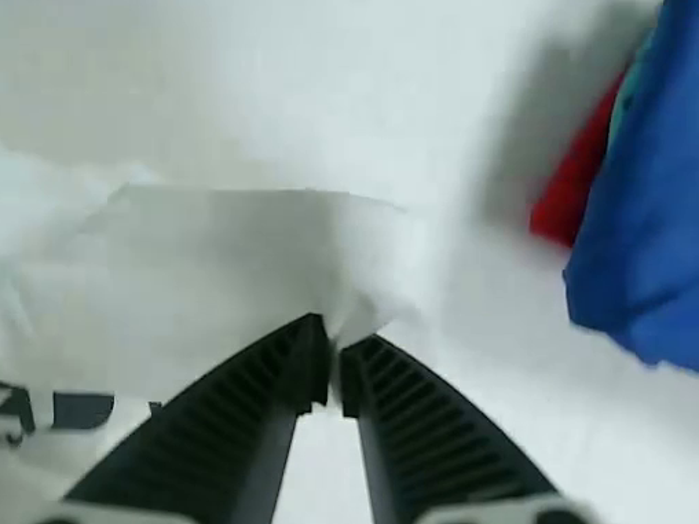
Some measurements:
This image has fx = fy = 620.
<question>Less than 40 cm between the lens and pixel 350,88? (Y/N)</question>
<answer>Y</answer>
<question>Less than 40 cm between the lens and pixel 425,244? (Y/N)</question>
<answer>Y</answer>
<question>Less than 40 cm between the lens and pixel 607,241? (Y/N)</question>
<answer>Y</answer>
<question>Less than 4 cm between the lens and pixel 513,494? (Y/N)</question>
<answer>N</answer>
